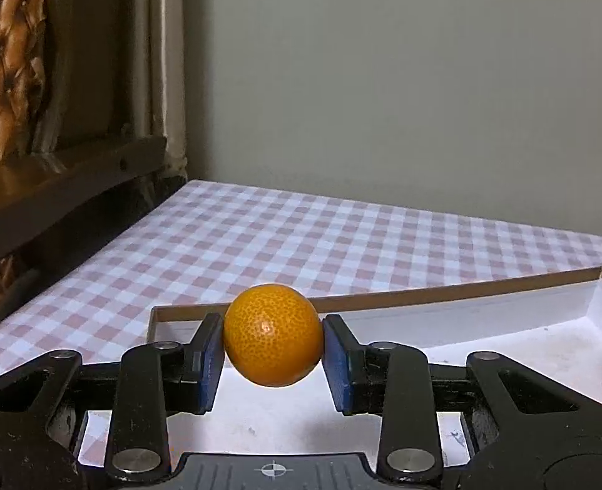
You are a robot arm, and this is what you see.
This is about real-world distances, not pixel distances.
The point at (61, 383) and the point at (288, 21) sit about 543 mm from each other.
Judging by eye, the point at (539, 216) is 533 mm from the camera.
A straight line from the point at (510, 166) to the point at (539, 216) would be 75 mm long.
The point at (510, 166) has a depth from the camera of 522 mm.
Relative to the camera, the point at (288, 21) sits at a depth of 530 mm.
